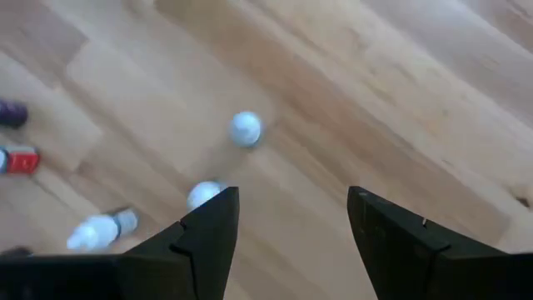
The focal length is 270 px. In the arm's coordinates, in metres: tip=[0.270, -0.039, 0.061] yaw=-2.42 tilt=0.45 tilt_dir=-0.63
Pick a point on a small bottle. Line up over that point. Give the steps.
Small bottle: pixel (104, 227)
Where the gripper would land: (295, 187)
Error right in the image ≈ -0.104 m
Error up in the image ≈ -0.020 m
Image right, in the arm's axes = (cos(yaw), sin(yaw)) = (cos(-2.42), sin(-2.42)) = (-0.751, -0.661)
Image up, in the arm's axes = (-sin(yaw), cos(yaw)) = (0.661, -0.751)
Move = error right × image right + error up × image up = -0.104 × (-0.751, -0.661) + (-0.020) × (0.661, -0.751) = (0.065, 0.084) m
Goal = tip + move = (0.270, -0.039) + (0.065, 0.084) = (0.335, 0.045) m
Distance to move = √(0.065² + 0.084²) = 0.106 m
Lined up before the move (within 0.02 m)? 0.106 ≥ 0.02, so no
